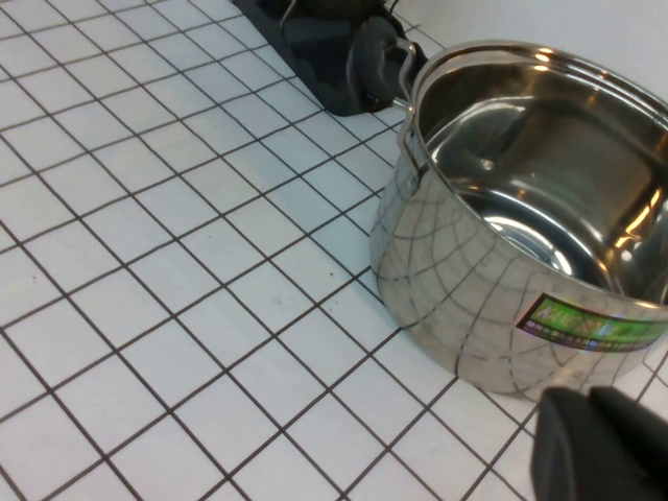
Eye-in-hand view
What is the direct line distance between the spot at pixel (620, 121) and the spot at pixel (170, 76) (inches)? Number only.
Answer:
13.7
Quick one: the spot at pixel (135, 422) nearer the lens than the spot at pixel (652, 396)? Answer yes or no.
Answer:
yes
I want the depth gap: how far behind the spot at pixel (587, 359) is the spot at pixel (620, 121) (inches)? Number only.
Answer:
3.1
